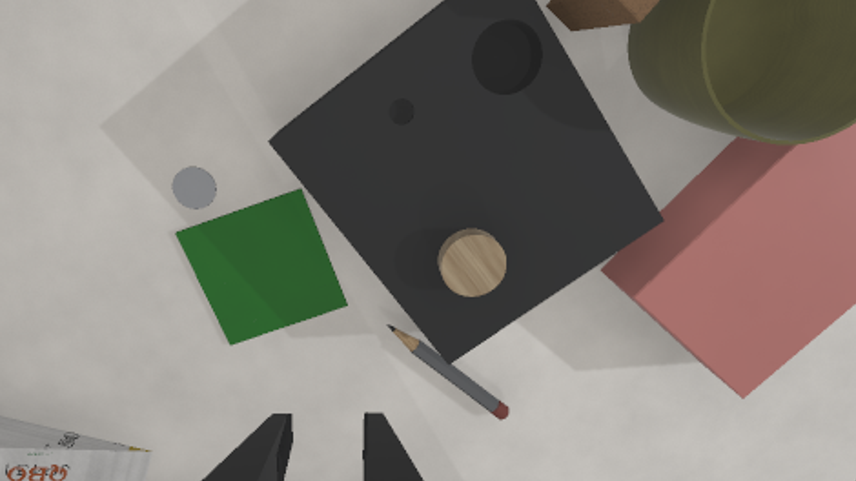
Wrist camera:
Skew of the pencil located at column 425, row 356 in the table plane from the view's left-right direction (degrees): 42°
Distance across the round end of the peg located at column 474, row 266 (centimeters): 4 centimetres
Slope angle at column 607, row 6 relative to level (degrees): 90°
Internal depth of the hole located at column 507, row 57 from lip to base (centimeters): 2 centimetres
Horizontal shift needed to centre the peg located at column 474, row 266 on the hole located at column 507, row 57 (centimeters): 11 centimetres
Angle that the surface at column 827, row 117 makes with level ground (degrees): 89°
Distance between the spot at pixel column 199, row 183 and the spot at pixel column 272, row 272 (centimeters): 7 centimetres
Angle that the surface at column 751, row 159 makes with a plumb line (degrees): 0°
